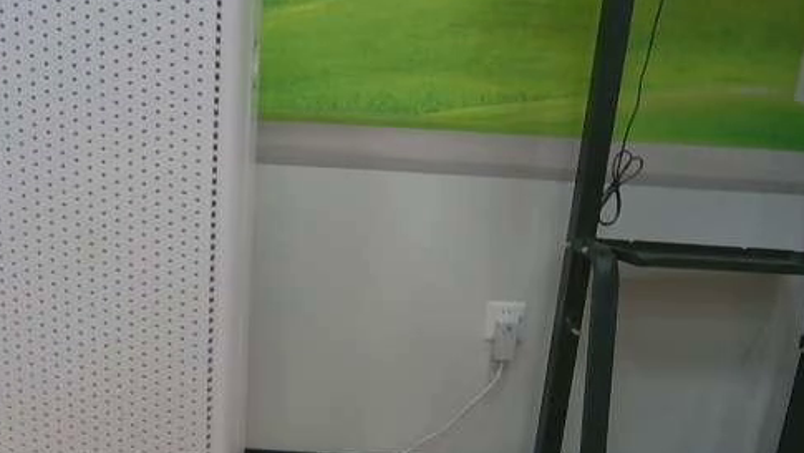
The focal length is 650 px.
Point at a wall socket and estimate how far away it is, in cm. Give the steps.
Pixel: (503, 329)
Edge pixels: (502, 361), (505, 303)
Apparent size = √((505 - 502)² + (361 - 303)²) = 58 px
Physical size ≈ 12.4 cm
Depth = focal length × physical size / apparent size = 650 × 12.4 / 58 = 139.0 cm
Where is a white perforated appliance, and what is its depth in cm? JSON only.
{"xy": [24, 88], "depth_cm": 79.7}
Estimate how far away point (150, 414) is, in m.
0.90
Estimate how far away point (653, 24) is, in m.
1.25
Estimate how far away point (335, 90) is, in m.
1.29
